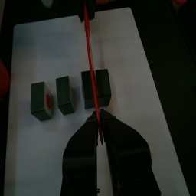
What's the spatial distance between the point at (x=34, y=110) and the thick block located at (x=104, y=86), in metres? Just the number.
0.098
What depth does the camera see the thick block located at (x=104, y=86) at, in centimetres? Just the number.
17.0
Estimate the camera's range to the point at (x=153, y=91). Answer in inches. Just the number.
8.0
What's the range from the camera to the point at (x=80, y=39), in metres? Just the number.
0.238
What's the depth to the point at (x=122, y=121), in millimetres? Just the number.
187
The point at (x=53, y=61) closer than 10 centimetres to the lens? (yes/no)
No.
